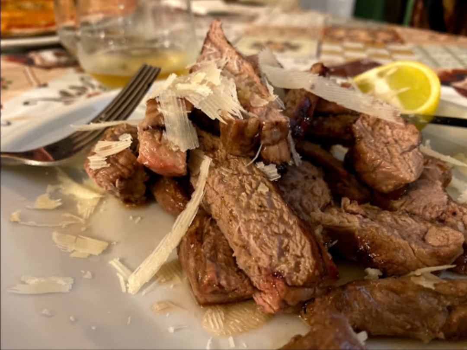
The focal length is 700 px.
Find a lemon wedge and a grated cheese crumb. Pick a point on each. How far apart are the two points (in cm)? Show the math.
Lemon wedge: pixel (403, 86), depth ≈ 41.9 cm
Grated cheese crumb: pixel (42, 285), depth ≈ 29.9 cm
Difference in the image plane ≈ 20.8 cm
Depth difference = 41.9 - 29.9 = 12.0 cm
Total distance = √(difference in the image plane² + depth difference²) = √(20.8² + 12.0²) = 24.0 cm
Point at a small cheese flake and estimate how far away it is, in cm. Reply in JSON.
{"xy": [171, 237], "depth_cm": 30.3}
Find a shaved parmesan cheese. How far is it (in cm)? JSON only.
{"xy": [327, 89], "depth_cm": 34.2}
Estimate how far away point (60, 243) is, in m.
0.326
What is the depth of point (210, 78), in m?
0.318
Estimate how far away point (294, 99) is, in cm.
34.3
